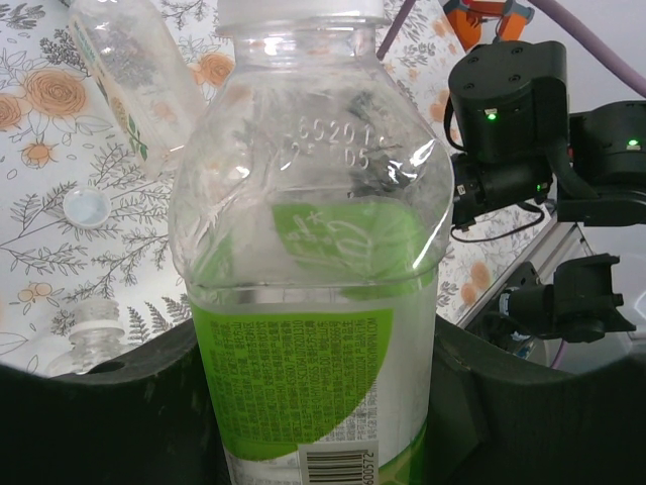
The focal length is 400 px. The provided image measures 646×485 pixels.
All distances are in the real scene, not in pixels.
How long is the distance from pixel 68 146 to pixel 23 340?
145 mm

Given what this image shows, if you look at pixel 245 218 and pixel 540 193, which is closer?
pixel 245 218

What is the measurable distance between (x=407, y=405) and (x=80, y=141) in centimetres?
32.4

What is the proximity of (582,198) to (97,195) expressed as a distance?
0.349 metres

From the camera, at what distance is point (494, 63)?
0.843 ft

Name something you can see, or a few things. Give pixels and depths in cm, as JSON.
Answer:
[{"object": "green label", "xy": [293, 374], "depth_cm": 7.5}]

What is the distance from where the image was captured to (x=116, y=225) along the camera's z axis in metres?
0.305

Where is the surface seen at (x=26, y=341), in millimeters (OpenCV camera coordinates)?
(-193, 64, 258)

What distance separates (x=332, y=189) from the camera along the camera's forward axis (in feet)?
0.235

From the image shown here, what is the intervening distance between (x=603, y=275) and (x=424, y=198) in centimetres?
45.4

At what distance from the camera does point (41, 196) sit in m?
0.283

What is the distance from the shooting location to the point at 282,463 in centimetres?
8.2

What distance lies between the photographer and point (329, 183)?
7.2 centimetres

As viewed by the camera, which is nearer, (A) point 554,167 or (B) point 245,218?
(B) point 245,218

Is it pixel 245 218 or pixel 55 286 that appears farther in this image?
pixel 55 286

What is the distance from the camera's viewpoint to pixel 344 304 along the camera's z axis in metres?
0.071

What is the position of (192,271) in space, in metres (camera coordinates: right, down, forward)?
(-0.024, 0.005, 0.075)

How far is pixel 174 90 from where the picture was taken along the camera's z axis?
1.108 feet
